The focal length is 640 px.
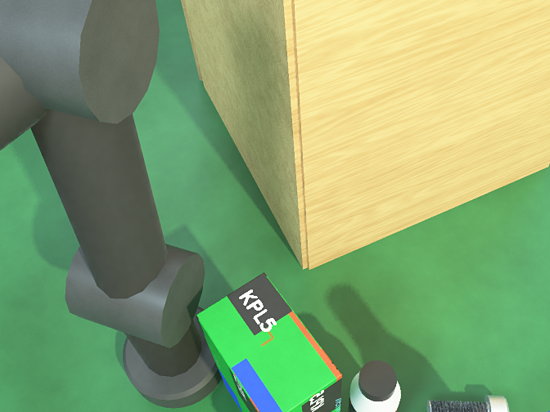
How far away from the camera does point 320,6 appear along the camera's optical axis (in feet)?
1.350

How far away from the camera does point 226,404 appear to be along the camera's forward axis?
624 millimetres

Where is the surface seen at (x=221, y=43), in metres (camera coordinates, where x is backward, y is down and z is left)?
(-0.637, -0.163, 0.054)

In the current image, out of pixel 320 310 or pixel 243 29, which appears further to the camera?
pixel 320 310

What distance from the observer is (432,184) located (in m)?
0.665

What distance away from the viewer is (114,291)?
0.465 metres

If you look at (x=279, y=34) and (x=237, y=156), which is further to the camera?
(x=237, y=156)

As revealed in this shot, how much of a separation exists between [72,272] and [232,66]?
0.266m

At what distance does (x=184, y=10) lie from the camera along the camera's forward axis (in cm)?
76.7

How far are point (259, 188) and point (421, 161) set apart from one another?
0.212 m

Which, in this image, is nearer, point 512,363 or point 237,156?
point 512,363

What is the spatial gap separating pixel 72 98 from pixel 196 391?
376 mm

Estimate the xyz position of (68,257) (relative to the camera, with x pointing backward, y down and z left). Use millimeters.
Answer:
(-729, 59, 239)

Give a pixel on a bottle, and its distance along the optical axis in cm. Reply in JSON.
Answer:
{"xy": [375, 389], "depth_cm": 50.9}

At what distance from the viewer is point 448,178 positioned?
26.37 inches

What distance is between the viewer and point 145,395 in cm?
60.6

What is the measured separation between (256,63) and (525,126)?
296mm

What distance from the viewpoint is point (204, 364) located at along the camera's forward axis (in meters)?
0.611
